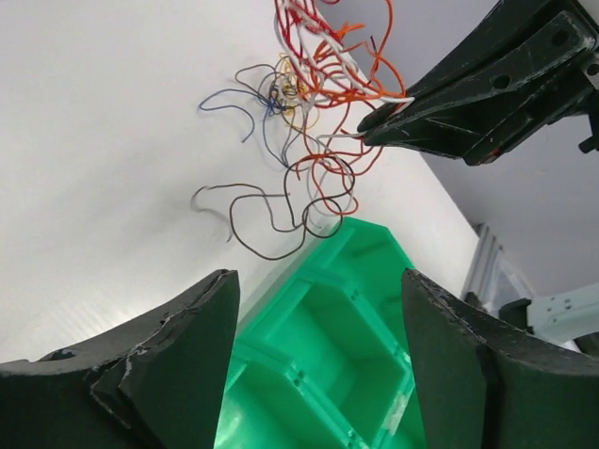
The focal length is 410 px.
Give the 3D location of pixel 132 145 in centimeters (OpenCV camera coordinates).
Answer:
(-17.6, -8.4, 44.3)

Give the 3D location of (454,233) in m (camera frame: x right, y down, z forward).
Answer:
(0.308, 0.019, 0.795)

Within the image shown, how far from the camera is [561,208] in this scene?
0.789 meters

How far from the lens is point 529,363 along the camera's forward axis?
0.204 feet

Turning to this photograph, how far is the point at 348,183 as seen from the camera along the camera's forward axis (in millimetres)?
643

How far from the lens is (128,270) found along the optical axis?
0.398 metres

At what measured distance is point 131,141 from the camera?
443 mm

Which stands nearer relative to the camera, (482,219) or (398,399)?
(398,399)

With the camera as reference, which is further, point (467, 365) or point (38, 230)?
point (38, 230)

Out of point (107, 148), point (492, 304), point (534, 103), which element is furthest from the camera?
point (492, 304)

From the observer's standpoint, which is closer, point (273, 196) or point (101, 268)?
point (101, 268)

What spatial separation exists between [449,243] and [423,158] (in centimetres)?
17.9

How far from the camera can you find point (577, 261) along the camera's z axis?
0.840 meters

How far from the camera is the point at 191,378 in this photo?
0.099 meters

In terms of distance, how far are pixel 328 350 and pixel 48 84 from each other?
41.8cm

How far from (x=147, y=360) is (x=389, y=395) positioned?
43.5cm

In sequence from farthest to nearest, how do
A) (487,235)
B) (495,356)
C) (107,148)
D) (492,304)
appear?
(487,235)
(492,304)
(107,148)
(495,356)

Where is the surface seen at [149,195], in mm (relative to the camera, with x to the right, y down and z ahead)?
(-156, -30, 436)

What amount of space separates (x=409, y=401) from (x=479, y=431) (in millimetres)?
477

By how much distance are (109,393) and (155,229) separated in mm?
384

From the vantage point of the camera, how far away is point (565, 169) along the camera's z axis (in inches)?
29.13

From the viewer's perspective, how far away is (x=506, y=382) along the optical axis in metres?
0.063

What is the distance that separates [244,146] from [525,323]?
492mm
